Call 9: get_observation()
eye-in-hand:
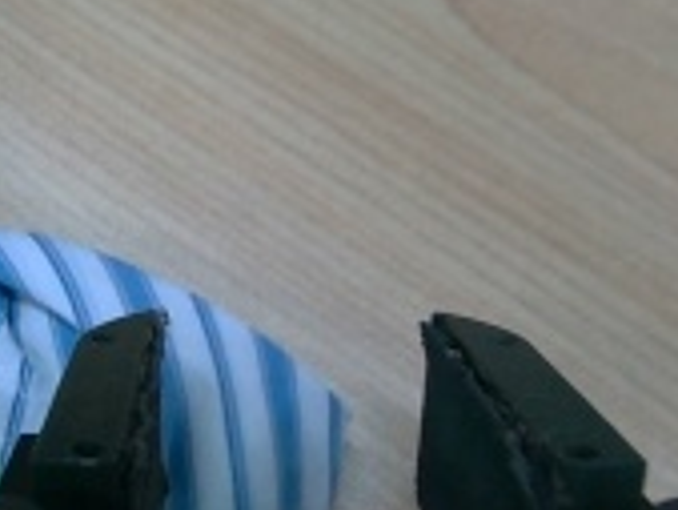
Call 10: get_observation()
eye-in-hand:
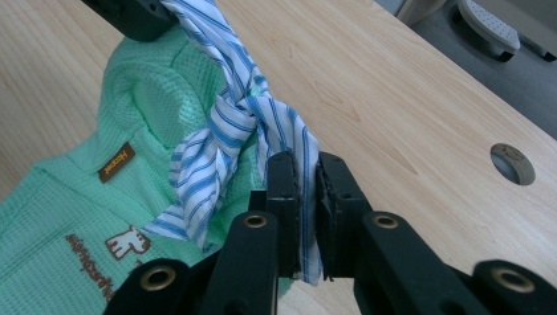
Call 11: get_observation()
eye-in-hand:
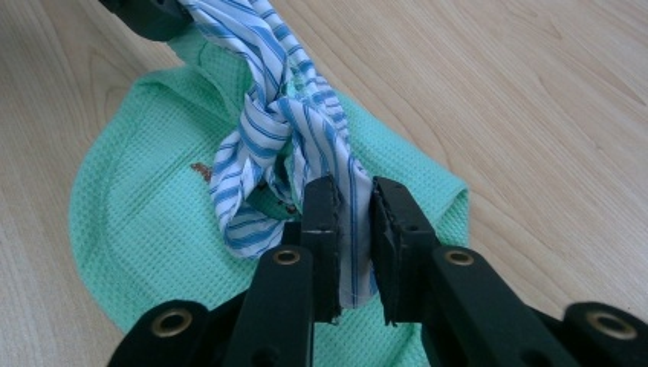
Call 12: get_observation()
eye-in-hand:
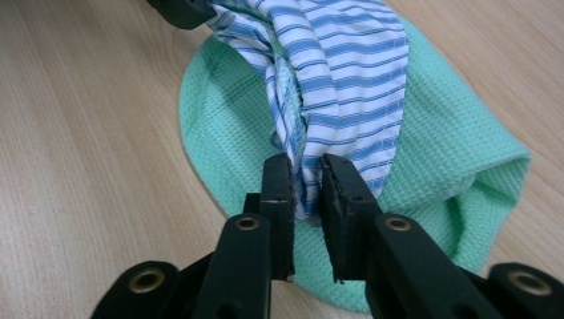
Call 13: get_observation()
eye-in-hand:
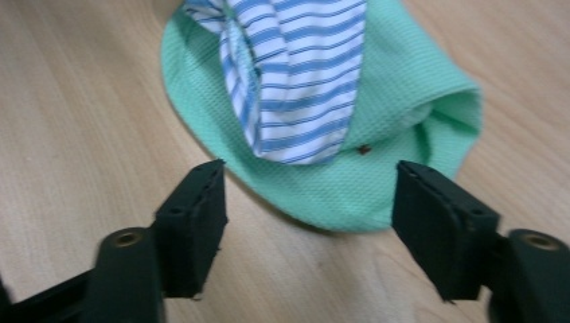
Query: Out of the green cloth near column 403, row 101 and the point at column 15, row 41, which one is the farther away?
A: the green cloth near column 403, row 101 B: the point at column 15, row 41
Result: B
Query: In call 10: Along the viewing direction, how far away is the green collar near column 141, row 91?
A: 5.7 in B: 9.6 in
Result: A
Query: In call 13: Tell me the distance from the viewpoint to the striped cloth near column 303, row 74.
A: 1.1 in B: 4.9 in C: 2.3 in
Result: B
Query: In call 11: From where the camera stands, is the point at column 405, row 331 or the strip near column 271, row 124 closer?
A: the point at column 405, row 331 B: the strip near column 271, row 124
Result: B
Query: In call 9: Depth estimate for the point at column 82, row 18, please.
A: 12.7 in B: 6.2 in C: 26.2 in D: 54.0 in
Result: B
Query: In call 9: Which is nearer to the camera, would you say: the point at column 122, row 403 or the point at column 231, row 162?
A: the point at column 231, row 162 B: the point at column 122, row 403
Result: B
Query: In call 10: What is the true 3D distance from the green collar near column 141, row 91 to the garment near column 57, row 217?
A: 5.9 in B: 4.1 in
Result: B
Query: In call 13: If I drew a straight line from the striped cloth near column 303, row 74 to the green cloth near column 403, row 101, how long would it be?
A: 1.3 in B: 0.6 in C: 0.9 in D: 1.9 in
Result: D
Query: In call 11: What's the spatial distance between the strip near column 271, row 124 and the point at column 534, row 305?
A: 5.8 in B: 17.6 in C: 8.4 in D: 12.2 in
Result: A
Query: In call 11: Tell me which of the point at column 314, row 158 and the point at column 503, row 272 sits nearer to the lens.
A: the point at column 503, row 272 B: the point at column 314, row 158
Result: B
